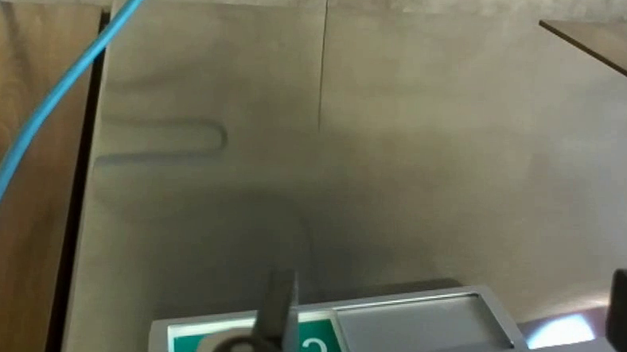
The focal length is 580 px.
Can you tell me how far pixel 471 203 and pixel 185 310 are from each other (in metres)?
0.211

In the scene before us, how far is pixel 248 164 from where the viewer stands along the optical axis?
0.417m

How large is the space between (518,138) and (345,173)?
0.581 ft

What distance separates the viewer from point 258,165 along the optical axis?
0.419 meters

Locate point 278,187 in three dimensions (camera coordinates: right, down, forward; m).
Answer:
(-0.023, 0.008, 0.396)

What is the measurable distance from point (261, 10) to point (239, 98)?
0.282 m

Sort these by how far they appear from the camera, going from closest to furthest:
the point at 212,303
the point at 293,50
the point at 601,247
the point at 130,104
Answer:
the point at 212,303
the point at 601,247
the point at 130,104
the point at 293,50

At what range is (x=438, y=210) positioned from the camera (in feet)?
1.274

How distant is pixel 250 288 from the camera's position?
0.306 metres

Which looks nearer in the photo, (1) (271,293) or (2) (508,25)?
(1) (271,293)

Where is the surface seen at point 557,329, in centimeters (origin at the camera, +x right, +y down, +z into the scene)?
(12.9, 8.1, 29.8)

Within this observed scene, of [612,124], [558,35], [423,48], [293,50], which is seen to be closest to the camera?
[612,124]

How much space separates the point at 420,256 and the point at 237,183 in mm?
133

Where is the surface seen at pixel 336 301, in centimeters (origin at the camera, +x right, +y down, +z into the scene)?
(1.2, 6.4, 29.2)

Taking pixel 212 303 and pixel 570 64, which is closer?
pixel 212 303

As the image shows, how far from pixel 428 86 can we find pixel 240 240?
1.058 ft

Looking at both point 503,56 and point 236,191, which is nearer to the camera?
point 236,191

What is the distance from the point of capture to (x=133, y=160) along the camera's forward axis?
40.9 cm

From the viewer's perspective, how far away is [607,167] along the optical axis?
0.469 m

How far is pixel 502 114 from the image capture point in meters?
0.544

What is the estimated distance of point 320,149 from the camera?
450 mm

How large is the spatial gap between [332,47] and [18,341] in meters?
0.472

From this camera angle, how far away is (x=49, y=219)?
0.368 metres
